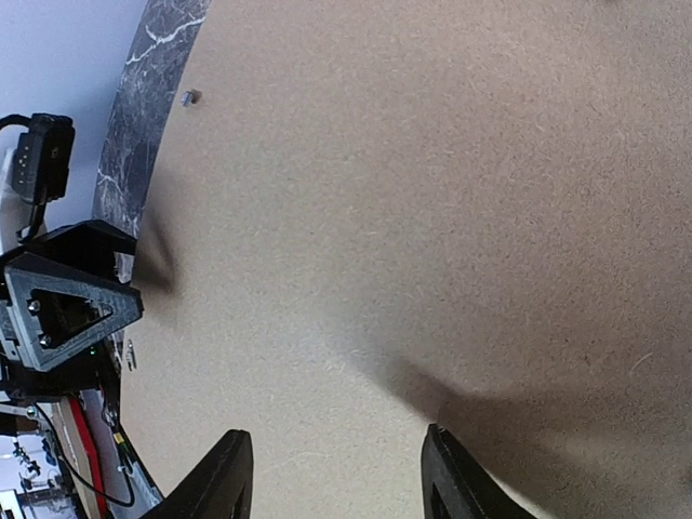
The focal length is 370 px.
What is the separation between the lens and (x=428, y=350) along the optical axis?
0.367 ft

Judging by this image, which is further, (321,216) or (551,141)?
(321,216)

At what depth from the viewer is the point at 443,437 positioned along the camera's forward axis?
0.279ft

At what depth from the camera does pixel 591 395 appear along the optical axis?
0.080 m

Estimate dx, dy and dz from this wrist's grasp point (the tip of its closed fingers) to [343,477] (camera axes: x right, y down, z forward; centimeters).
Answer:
(0.2, 3.7, 4.1)

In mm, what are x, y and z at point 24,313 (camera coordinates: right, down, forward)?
(-170, 29, 151)

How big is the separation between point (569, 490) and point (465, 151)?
0.108 m

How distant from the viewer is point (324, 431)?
140 mm

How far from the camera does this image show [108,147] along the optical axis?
0.424 m

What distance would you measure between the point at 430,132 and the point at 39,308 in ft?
0.692

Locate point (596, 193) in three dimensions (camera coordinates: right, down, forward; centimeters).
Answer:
(6.8, -1.8, 7.9)

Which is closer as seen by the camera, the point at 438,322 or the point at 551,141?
the point at 551,141

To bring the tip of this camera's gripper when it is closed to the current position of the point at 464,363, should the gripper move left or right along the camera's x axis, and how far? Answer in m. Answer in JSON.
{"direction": "right", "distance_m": 0.038}

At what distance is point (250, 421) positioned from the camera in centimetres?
17.0

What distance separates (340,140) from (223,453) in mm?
111

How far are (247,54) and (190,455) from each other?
25.3cm

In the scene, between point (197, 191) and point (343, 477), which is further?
point (197, 191)

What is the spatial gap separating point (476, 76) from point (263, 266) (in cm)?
11.4

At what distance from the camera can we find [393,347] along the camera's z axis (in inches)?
4.74

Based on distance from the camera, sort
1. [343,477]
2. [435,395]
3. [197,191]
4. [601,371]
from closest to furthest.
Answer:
[601,371], [435,395], [343,477], [197,191]

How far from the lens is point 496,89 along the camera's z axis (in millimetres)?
96

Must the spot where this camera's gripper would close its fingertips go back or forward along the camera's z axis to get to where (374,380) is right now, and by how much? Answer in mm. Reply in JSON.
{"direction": "forward", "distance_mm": 31}

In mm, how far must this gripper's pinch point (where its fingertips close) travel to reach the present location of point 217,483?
37

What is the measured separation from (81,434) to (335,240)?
75.6cm

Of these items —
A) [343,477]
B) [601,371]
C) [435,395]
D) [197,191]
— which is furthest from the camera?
[197,191]

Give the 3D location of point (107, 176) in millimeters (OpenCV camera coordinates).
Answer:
(-302, -110, 417)

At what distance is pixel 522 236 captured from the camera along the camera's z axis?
0.093 metres
